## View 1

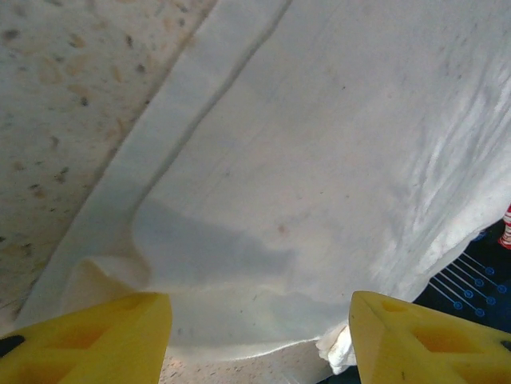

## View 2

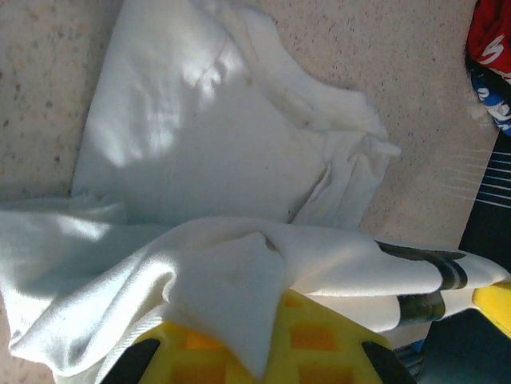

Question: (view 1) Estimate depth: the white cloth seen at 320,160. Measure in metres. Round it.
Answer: 0.14

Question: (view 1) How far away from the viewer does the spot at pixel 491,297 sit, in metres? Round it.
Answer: 0.71

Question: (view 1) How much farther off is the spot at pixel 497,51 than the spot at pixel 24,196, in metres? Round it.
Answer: 0.13

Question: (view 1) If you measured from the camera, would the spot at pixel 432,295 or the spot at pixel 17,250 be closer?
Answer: spot at pixel 17,250

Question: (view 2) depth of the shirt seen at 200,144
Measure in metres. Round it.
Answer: 0.20

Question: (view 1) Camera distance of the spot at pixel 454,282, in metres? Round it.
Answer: 0.75

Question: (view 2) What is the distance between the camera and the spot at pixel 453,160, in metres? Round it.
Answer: 0.51

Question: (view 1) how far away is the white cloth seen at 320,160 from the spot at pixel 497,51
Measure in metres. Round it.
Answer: 0.16

